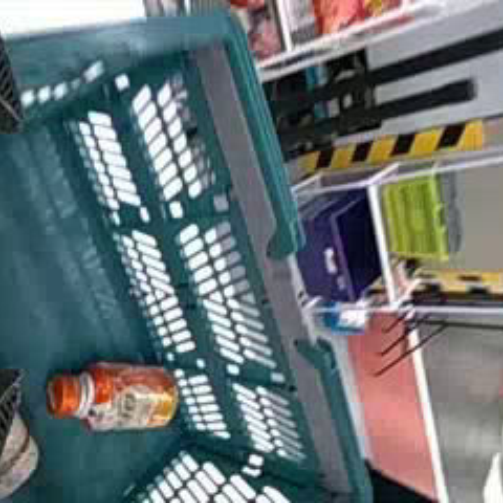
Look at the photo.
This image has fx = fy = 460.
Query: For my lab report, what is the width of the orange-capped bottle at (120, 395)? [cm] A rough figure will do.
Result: 7 centimeters
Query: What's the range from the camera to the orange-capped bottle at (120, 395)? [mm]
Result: 449 millimeters
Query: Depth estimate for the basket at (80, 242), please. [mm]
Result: 483 millimeters
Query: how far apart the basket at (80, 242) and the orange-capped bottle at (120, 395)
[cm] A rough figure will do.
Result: 16 centimeters
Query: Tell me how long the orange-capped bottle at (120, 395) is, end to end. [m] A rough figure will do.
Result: 0.13 meters
